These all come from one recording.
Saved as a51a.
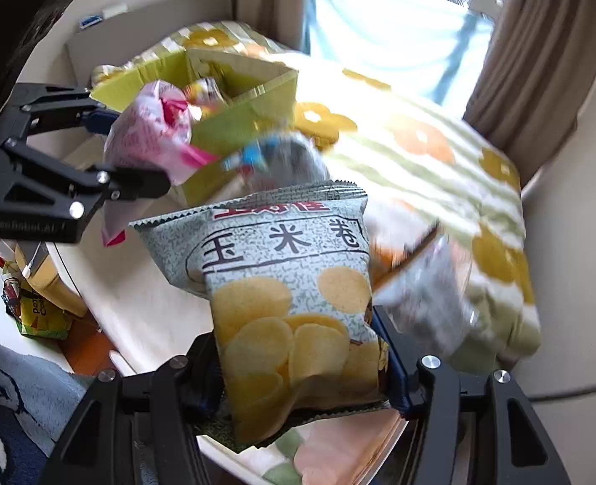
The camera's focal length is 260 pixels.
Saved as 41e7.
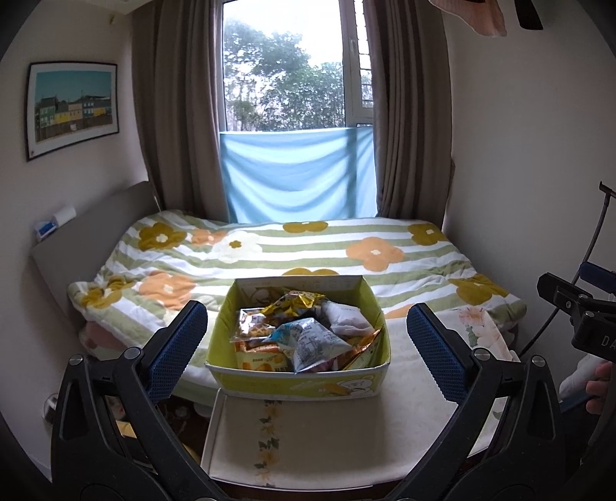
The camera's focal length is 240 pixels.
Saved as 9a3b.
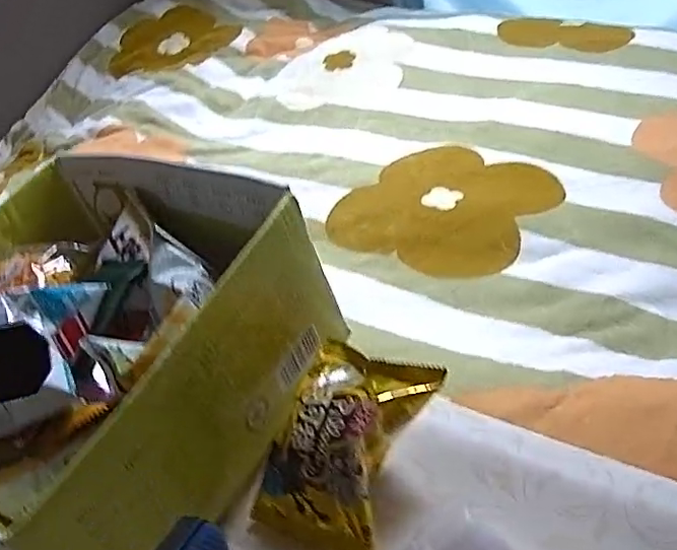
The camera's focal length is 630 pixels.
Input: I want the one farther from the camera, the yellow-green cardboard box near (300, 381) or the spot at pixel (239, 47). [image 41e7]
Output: the spot at pixel (239, 47)
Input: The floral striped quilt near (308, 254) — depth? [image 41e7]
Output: 118.8 centimetres
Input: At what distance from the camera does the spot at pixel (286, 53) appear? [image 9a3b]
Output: 132.0 centimetres
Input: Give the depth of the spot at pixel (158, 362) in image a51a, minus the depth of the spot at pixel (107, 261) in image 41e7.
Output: -71.0 centimetres
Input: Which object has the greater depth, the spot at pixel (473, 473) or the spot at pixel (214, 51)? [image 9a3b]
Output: the spot at pixel (214, 51)
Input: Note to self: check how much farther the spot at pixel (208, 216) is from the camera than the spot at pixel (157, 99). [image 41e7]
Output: 52.6 centimetres
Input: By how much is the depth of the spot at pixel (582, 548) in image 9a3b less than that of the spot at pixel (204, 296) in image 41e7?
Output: 62.6 centimetres
